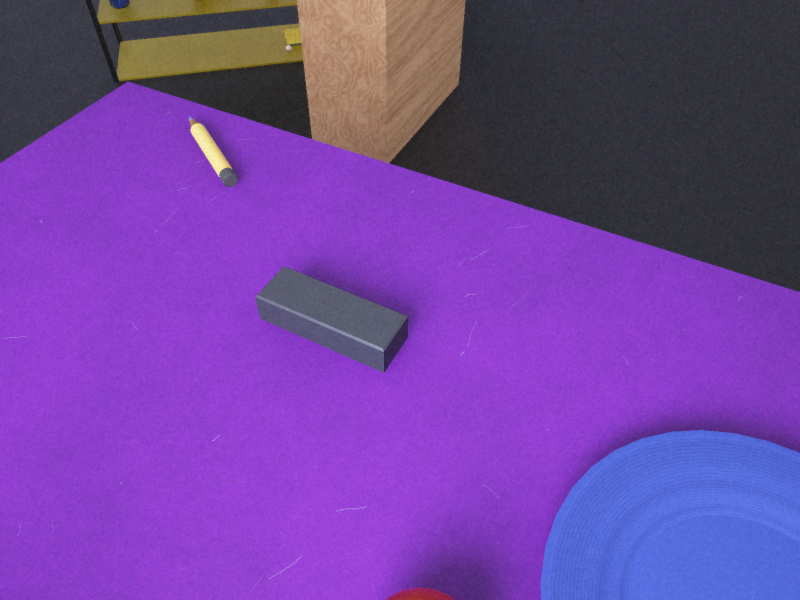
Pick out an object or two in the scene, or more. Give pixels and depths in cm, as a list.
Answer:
- marker (213,154): 59.1 cm

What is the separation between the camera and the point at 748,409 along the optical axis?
1.397ft

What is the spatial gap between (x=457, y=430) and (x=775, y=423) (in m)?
0.209

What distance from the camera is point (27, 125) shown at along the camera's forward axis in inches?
78.94

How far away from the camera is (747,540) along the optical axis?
36.3 centimetres

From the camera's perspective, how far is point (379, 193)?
0.576 meters

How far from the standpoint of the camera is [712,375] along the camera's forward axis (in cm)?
44.4

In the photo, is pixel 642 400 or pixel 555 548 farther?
pixel 642 400

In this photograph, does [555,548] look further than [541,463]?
No

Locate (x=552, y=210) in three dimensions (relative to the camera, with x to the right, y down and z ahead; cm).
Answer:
(41.6, -24.4, 174.5)

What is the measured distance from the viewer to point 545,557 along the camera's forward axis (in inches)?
13.47

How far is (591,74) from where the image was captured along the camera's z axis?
7.350 feet

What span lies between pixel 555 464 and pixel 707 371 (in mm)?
138

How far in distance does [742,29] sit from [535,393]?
8.655 ft

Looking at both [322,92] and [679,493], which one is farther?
[322,92]

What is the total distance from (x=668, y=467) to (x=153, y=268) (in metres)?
0.400

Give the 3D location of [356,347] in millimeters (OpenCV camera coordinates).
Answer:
(-30, 32, 437)

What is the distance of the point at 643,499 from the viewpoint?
37.2cm
